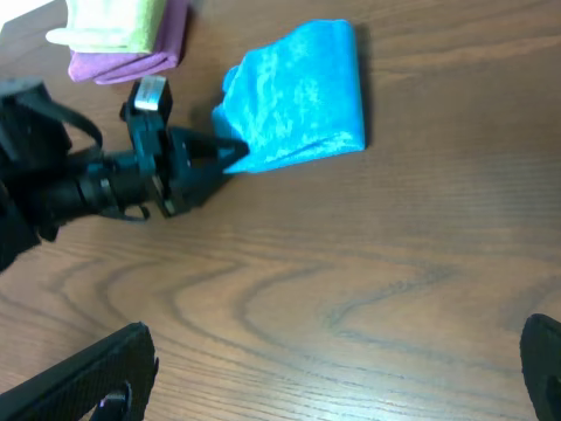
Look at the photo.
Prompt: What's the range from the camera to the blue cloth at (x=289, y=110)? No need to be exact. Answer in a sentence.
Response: The blue cloth sits about 36 centimetres away.

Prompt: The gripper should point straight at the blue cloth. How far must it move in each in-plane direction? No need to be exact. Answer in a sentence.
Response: Correction is 4 centimetres to the left and 1 centimetre up.

